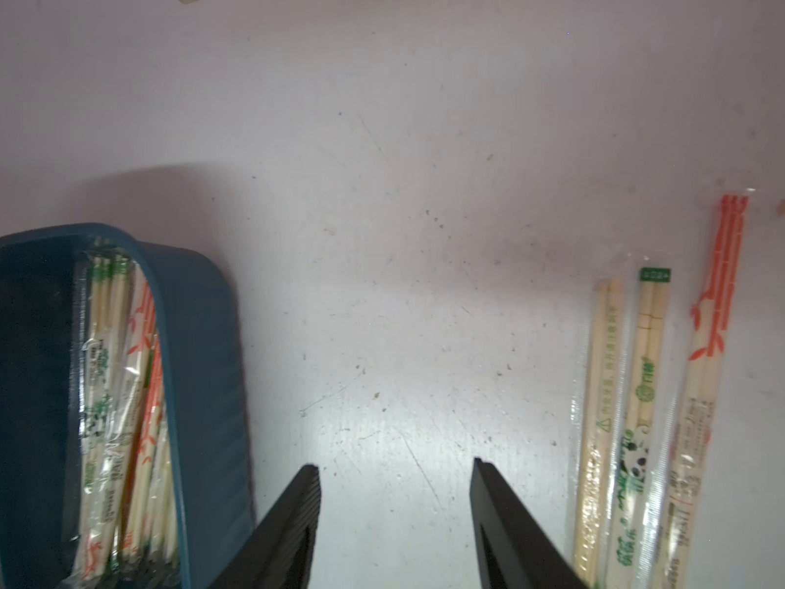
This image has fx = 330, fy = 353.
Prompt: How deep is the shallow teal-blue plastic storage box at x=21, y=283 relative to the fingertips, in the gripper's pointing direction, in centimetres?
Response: around 14.1 centimetres

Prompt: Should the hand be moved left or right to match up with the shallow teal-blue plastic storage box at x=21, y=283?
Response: left

